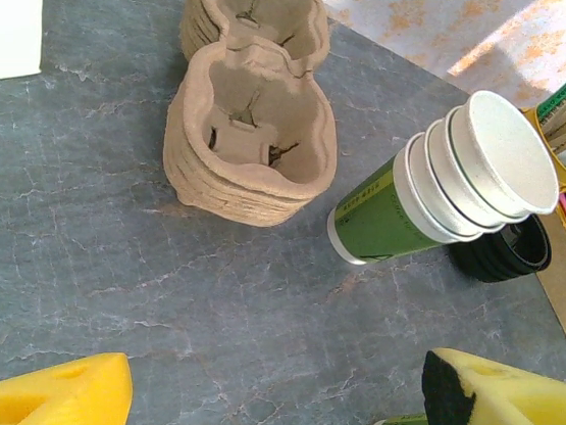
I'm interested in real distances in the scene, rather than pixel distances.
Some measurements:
<question>How far from the spot at (90, 424) is the spot at (461, 55)?</question>
<answer>roughly 67.4 centimetres</answer>
<question>How far from the spot at (98, 103) is the spot at (160, 237)?</question>
<answer>roughly 11.2 centimetres</answer>
<question>How far from the spot at (40, 316) is the spot at (517, 65)?</question>
<answer>roughly 70.6 centimetres</answer>
<question>Distance from camera to the spot at (461, 55) minus distance to the spot at (98, 103): what is it?</question>
<answer>roughly 31.3 centimetres</answer>
<question>The spot at (517, 65) or the spot at (173, 168), which one's closer?</question>
<answer>the spot at (173, 168)</answer>
<question>From this vantage point, how far off is the spot at (160, 237)?</question>
<answer>roughly 28.3 centimetres</answer>
<question>Guess how far the spot at (40, 316) is from the lens.</question>
<answer>roughly 22.7 centimetres</answer>
